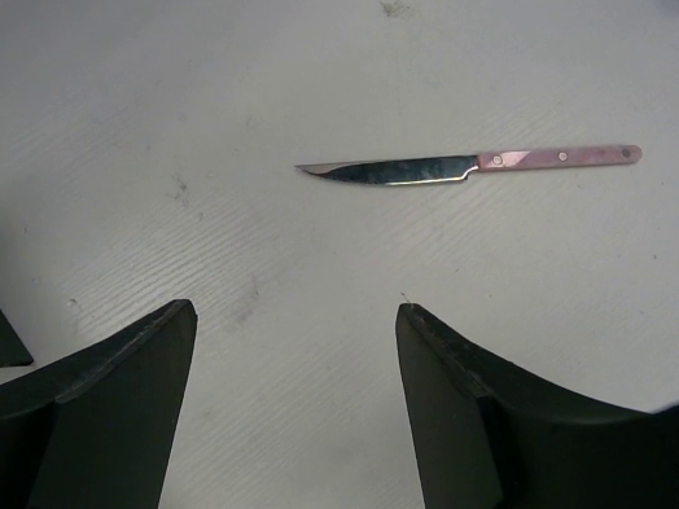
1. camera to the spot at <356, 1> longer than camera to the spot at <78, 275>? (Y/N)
Y
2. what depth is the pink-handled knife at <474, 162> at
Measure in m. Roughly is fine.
Looks like 0.34 m.
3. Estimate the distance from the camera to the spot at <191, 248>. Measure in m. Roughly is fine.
Somewhere near 0.31 m.
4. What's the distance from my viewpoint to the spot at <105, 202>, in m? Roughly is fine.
0.31 m.
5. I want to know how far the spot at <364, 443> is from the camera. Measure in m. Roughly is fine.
Maybe 0.30 m.
